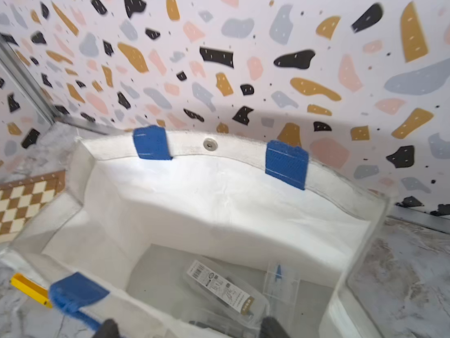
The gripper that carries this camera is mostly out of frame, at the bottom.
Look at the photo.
Depth to the canvas bag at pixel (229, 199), please. I need it in inches. Leave out the unit. Answer: 13
In this picture, the canvas bag is left of the gripper or right? Answer: right
